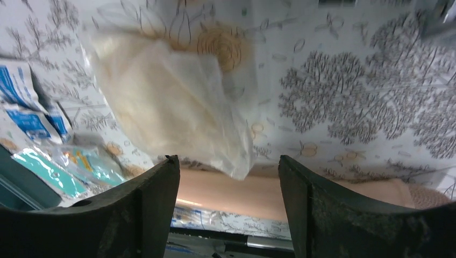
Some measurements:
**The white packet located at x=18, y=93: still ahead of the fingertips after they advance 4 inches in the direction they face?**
Nope

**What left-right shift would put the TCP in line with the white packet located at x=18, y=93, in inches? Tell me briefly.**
6.5 inches to the left.

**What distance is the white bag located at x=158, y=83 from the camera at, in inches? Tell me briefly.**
Approximately 4.8 inches.

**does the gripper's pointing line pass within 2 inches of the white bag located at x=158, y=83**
Nope

